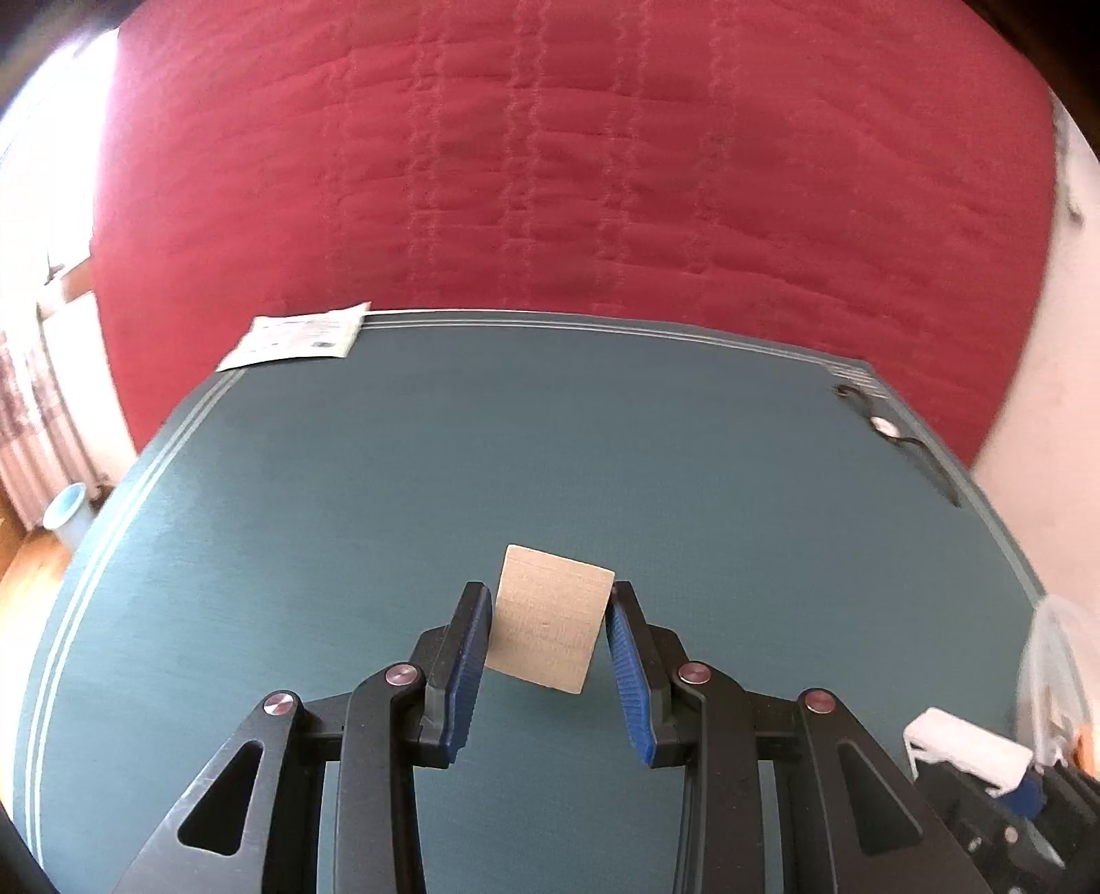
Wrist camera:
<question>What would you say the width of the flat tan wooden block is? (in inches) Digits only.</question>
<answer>1.2</answer>
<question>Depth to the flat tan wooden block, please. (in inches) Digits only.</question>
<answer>4.3</answer>
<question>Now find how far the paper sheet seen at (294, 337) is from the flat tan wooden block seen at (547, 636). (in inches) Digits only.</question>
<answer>15.4</answer>
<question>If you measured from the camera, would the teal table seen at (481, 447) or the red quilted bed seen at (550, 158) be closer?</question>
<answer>teal table</answer>
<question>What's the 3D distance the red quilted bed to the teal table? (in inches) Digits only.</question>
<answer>12.4</answer>
